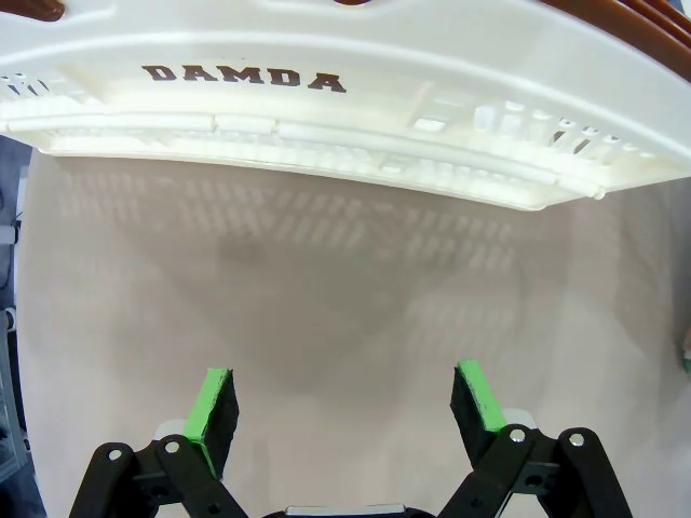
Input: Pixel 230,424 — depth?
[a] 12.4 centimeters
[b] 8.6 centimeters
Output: a
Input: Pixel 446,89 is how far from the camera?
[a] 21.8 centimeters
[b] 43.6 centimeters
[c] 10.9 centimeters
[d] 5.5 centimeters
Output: c
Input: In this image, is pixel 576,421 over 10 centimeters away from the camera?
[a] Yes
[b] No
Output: a
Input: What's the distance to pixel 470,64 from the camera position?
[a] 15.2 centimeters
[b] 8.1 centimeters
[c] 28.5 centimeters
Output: b
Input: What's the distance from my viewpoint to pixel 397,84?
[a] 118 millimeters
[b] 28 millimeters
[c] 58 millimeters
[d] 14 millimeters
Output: a
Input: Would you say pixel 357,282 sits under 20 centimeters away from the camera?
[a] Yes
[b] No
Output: b
